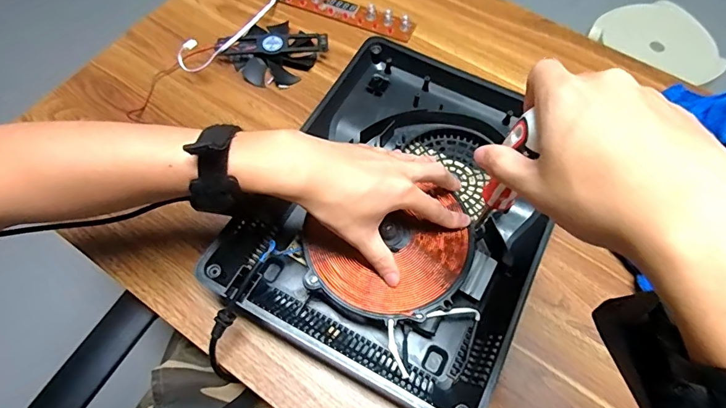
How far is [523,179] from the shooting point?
0.235m

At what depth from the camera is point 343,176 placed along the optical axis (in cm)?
33.6

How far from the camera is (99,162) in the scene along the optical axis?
303 mm

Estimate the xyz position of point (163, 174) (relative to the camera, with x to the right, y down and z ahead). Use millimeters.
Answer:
(-141, -21, 310)

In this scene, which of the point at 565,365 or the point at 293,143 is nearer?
the point at 293,143

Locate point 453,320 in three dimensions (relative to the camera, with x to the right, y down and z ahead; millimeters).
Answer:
(86, 111, 413)

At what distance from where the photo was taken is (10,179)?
0.966 feet

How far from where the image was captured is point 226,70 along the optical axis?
0.576 meters

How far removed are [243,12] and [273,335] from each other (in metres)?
0.462

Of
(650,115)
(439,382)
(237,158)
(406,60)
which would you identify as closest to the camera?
(650,115)

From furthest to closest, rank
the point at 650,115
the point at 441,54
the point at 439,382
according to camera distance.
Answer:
the point at 441,54
the point at 439,382
the point at 650,115

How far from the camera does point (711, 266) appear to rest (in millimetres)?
152

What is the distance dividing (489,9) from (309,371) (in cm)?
53.8

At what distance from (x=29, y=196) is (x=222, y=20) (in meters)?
0.413

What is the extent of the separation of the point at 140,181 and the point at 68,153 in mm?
50

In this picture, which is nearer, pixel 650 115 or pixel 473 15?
pixel 650 115

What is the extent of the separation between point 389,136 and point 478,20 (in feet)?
0.852

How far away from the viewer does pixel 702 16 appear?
1.859 metres

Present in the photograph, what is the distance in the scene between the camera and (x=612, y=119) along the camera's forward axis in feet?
0.639

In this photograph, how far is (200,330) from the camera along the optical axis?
424 millimetres

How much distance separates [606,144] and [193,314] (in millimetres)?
389

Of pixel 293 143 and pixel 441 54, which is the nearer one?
pixel 293 143

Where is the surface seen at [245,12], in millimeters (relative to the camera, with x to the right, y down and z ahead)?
(-169, -275, 634)
